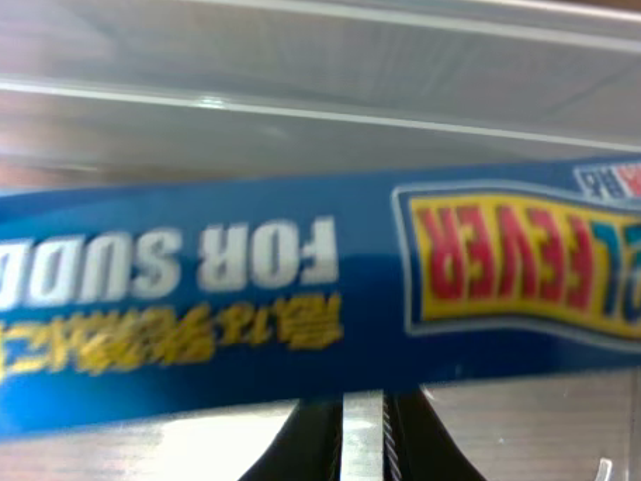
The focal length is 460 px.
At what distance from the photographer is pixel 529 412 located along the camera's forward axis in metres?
0.148

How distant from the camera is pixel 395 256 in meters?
0.049

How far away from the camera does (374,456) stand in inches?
5.84

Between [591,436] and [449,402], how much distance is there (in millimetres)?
52

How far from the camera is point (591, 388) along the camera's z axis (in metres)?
0.148

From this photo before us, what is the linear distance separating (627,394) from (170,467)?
0.155 meters

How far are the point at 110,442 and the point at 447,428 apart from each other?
0.108 meters

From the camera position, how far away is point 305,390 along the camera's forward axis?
0.162 ft

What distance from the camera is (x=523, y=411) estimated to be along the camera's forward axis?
14.8 cm

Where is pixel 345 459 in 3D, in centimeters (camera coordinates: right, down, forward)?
(0.8, 7.1, 14.9)

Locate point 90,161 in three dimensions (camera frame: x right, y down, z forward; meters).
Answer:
(-0.075, -0.026, 0.157)

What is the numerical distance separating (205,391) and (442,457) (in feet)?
0.105

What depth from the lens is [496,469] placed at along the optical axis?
0.148 metres

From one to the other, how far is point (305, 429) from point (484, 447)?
107 millimetres

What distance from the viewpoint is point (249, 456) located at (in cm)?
15.1

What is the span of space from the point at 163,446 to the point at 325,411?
0.327 ft

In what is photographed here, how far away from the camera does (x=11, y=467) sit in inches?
5.90

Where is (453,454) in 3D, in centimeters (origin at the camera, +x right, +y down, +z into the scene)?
(1.8, 2.9, 6.0)
